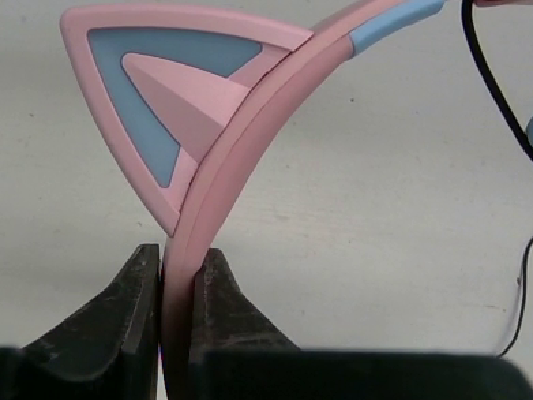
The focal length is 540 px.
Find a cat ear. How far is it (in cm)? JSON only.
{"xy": [165, 71], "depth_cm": 11.6}
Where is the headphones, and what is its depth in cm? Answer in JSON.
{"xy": [190, 88], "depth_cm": 11.5}
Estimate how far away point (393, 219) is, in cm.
46.3
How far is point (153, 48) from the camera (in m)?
0.116
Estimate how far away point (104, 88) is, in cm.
11.6
